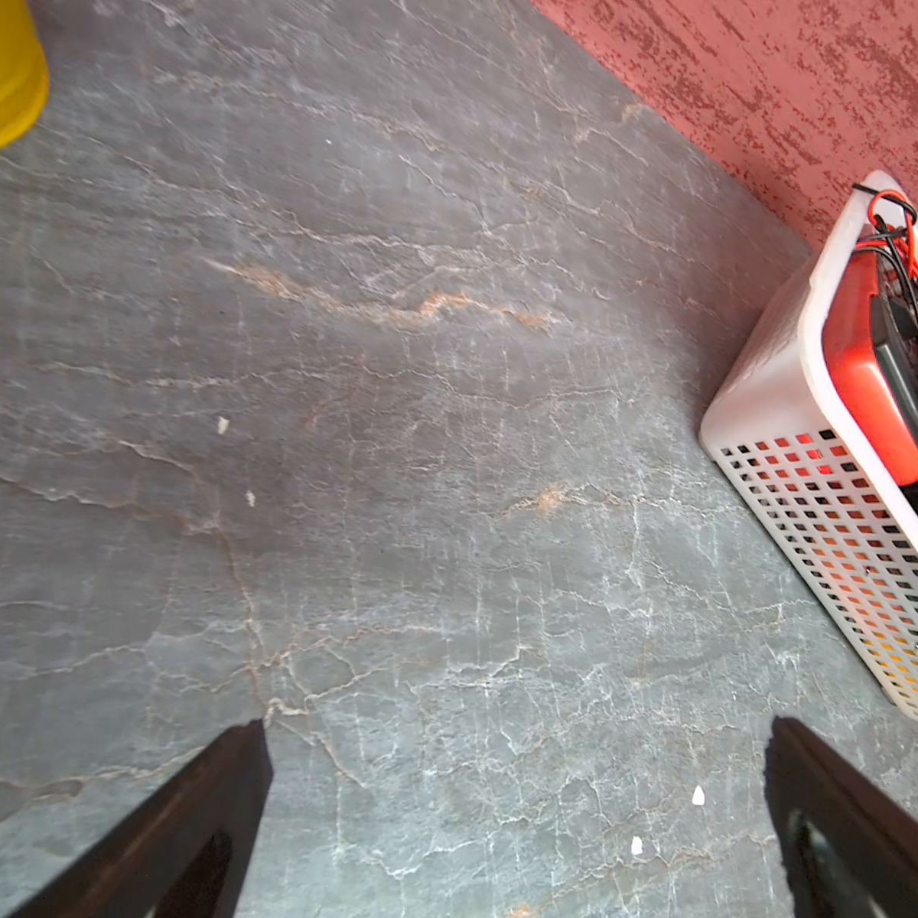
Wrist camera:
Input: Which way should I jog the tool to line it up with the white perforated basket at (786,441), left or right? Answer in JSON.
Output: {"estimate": "right"}
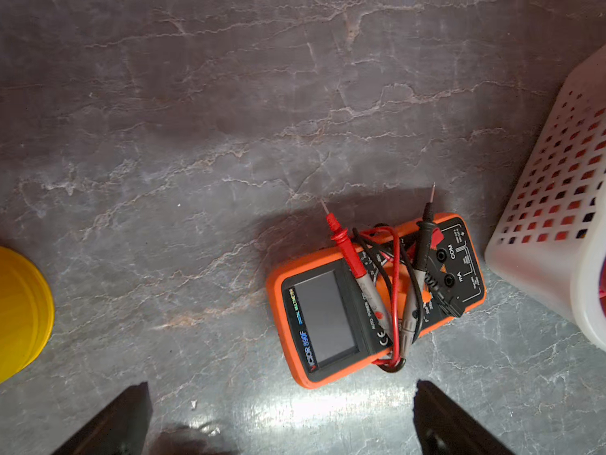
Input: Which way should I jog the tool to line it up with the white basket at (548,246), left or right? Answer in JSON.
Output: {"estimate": "right"}
